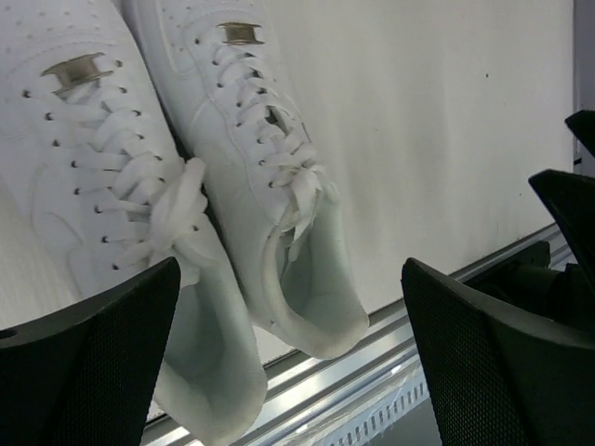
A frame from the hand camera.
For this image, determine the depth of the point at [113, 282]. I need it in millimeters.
I'd say 157 millimeters.
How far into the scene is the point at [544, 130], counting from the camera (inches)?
Roughly 20.5 inches.
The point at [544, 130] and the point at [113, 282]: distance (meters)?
~0.590 meters
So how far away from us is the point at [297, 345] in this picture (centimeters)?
Roughly 21.0 centimeters.
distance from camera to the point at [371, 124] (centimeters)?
35.1 centimeters, roughly.
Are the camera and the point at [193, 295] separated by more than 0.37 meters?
No.
